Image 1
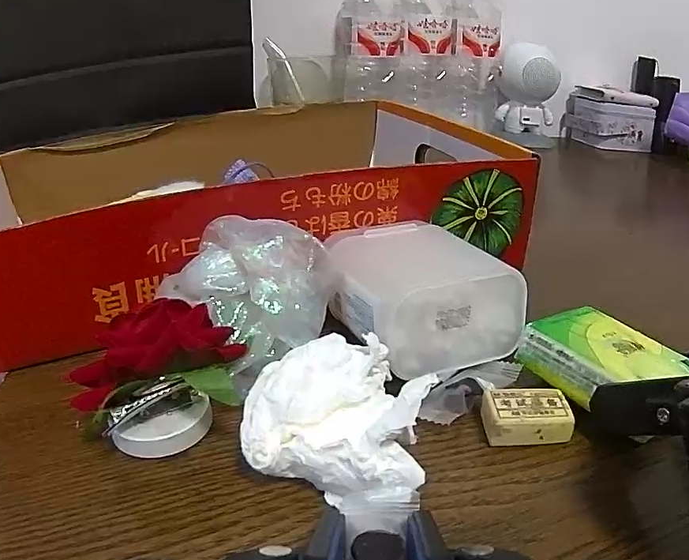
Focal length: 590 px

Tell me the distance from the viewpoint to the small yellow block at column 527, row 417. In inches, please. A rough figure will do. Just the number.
8

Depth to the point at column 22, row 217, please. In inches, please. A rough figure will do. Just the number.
17

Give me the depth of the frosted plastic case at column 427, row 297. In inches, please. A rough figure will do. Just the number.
9

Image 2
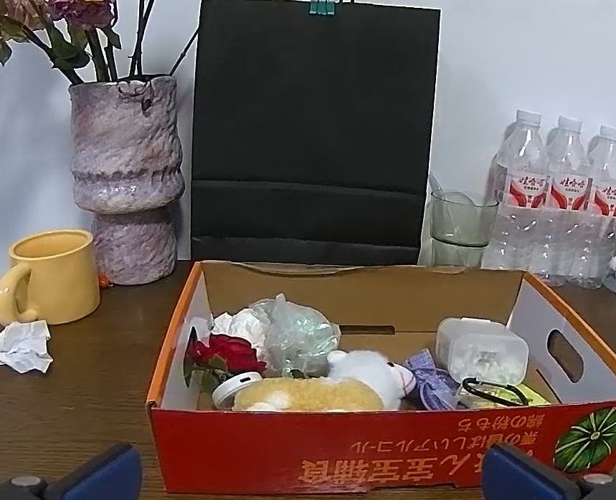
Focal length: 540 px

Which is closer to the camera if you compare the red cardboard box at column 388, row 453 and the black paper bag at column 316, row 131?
red cardboard box

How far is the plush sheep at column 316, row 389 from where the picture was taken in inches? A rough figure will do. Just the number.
13

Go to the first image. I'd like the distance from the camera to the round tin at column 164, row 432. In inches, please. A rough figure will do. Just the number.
8

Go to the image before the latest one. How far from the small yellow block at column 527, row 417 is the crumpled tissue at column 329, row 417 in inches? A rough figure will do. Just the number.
3

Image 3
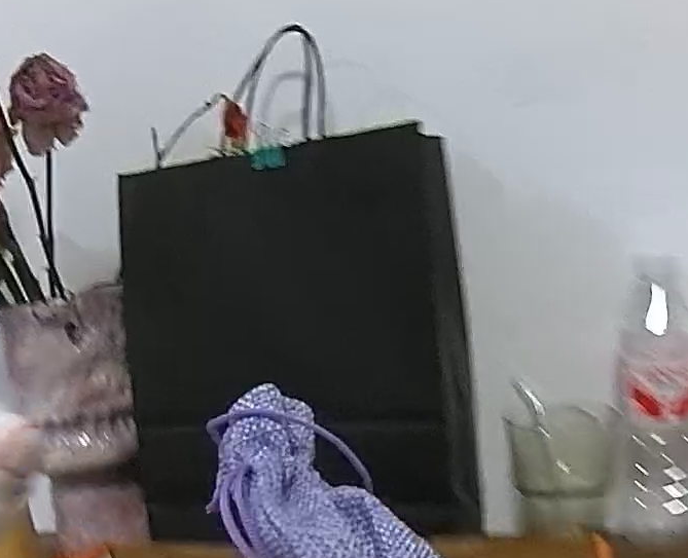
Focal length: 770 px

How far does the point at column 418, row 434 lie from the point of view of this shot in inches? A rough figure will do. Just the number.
20

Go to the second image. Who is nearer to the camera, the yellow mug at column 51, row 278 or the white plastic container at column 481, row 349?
white plastic container

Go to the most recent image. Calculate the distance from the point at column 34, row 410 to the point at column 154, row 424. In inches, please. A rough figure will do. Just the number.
5

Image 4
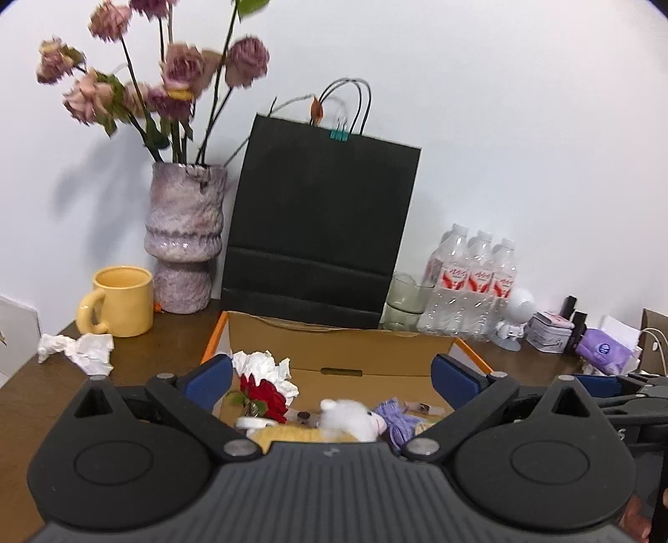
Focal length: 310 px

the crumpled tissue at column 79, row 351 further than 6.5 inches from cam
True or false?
True.

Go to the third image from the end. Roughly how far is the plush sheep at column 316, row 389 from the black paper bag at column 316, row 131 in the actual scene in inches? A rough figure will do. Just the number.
12

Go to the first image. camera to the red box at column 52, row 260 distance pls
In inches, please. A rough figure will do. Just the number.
9

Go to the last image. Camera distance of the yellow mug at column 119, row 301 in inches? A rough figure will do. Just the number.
14

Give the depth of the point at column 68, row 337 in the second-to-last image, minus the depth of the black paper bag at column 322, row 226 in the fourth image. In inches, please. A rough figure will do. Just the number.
6

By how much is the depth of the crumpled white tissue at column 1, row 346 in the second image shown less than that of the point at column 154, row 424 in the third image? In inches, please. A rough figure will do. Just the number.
5

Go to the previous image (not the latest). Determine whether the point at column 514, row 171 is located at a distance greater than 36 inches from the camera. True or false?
False.

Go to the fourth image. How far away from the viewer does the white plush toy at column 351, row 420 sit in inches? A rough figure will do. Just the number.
10

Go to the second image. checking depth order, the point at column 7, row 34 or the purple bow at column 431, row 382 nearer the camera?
purple bow at column 431, row 382

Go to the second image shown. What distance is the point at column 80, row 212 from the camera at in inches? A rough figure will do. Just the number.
27

